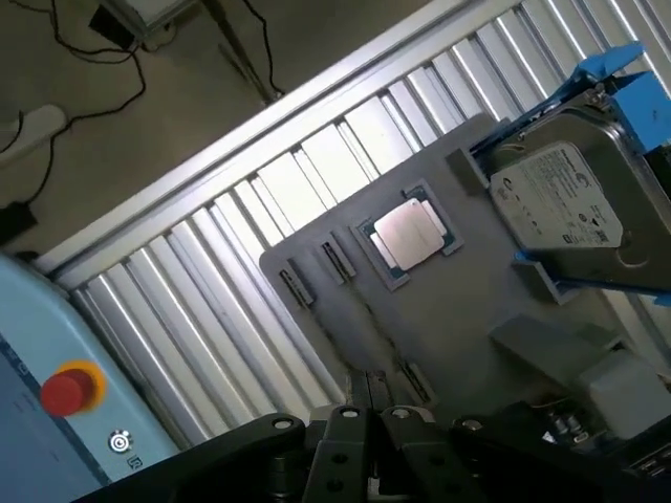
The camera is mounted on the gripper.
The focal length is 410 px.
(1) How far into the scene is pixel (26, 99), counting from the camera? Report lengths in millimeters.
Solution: 1226
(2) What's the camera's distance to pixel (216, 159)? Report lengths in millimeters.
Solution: 320
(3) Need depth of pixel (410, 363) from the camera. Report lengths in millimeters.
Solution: 303
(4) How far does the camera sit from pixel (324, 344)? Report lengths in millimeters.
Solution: 315
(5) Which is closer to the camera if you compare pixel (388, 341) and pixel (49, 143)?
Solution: pixel (388, 341)
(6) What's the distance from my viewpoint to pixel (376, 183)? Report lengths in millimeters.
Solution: 311
